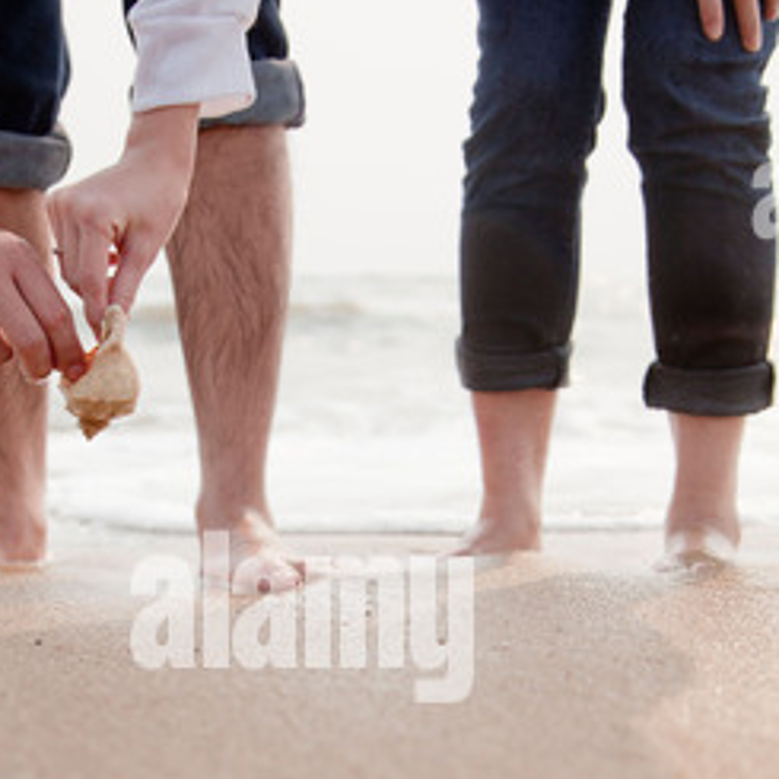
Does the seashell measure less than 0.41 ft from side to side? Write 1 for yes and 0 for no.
1
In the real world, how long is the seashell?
I'd guess 0.4 ft.
